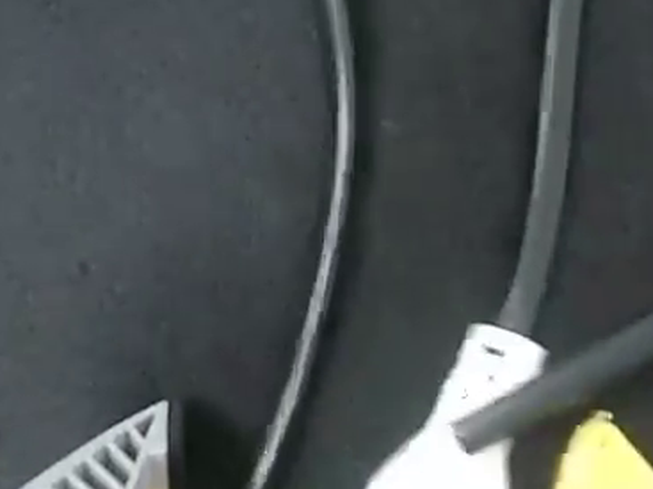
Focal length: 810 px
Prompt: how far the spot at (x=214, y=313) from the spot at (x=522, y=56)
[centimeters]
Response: 5

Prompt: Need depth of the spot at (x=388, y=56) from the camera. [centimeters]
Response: 11

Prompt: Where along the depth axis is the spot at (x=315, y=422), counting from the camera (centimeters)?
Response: 11

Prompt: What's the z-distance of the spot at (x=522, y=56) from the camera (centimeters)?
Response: 11

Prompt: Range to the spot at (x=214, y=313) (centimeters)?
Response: 11

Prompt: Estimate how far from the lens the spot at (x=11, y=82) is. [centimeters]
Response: 11

